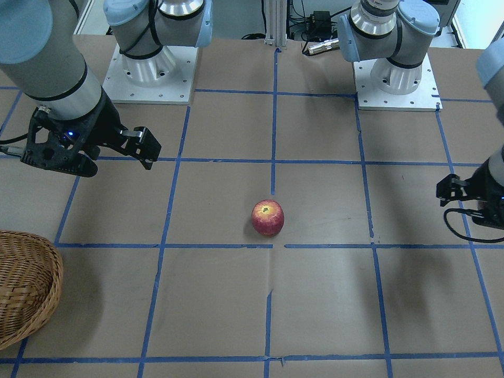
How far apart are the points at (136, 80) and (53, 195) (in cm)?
38.7
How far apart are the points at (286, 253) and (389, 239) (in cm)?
24.9
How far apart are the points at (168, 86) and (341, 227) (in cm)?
64.6
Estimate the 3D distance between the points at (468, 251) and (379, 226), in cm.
21.3
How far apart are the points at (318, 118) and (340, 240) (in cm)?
37.5
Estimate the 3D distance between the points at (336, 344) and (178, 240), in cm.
42.0
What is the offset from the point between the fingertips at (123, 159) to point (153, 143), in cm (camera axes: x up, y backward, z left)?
1.9, 6.4, -7.7
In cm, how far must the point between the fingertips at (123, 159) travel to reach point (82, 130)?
15.3
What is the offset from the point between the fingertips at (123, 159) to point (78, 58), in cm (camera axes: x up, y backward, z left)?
9.3, 21.1, -5.3
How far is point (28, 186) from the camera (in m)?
0.902
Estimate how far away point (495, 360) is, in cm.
74.9
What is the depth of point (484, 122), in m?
1.072
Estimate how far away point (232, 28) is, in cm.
227.3
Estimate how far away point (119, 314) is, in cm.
76.3
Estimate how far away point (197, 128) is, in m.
1.015
